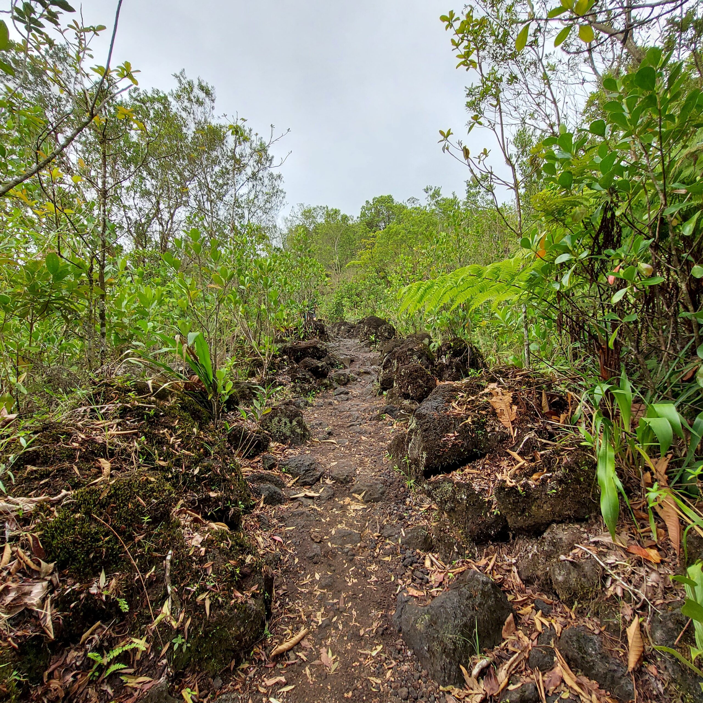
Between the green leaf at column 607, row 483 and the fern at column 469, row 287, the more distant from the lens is the fern.
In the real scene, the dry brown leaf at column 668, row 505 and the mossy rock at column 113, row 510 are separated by 1.8 m, point to point.
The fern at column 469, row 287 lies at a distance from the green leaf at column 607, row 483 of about 1.1 m.
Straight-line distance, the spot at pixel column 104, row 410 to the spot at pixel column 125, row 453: 0.3 m.
